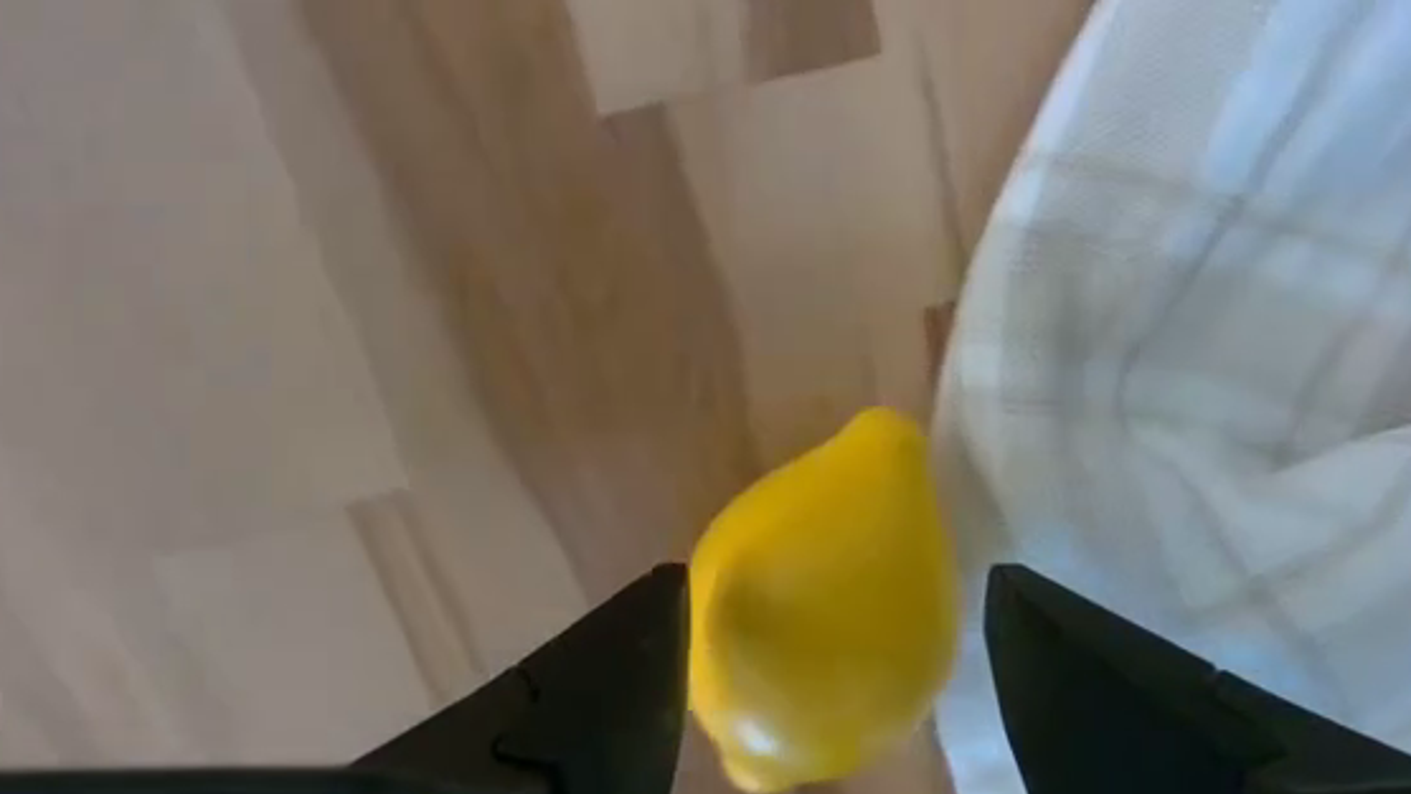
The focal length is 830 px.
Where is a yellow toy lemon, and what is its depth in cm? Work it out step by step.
Pixel: (826, 610)
Edge pixels: (782, 464), (854, 773)
Size in pixels = sqrt((854 - 782)^2 + (773 - 464)^2) = 317 px
Real size: about 4.8 cm
Distance from the camera = focal length * real size / size in pixels = 830 * 4.8 / 317 = 12.6 cm
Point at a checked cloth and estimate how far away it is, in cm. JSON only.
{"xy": [1282, 381], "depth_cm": 13.5}
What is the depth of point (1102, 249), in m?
0.126
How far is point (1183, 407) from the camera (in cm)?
13.1
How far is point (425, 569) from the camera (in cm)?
14.4
